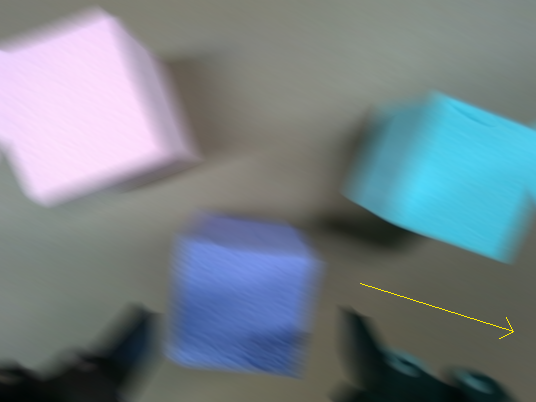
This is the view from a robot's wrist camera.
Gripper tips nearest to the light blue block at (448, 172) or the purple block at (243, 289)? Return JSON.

{"estimate": "purple block"}

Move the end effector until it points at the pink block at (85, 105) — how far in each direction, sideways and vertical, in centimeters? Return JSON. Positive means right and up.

{"right_cm": -6.3, "up_cm": 10.4}

